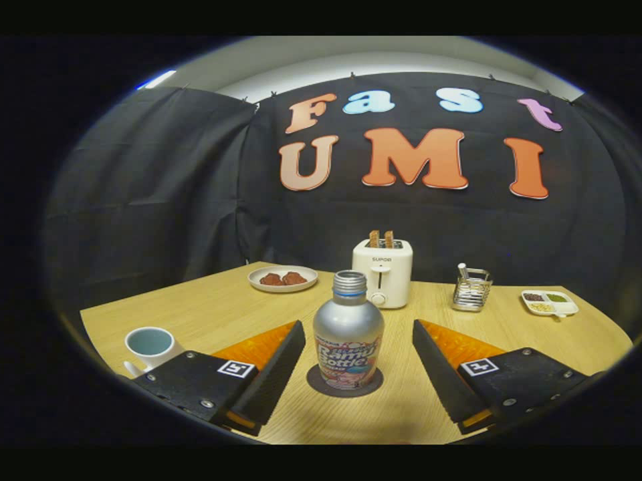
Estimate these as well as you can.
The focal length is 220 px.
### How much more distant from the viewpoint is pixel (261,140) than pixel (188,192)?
16.9 centimetres.

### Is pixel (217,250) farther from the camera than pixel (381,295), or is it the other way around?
Pixel (217,250).

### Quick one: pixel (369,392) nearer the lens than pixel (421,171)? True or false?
True.

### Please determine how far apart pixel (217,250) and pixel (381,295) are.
73.7 centimetres.

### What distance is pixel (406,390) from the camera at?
19.4 centimetres.

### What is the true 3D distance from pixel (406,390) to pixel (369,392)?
4.7 centimetres.

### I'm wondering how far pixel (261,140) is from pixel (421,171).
74.3 centimetres.

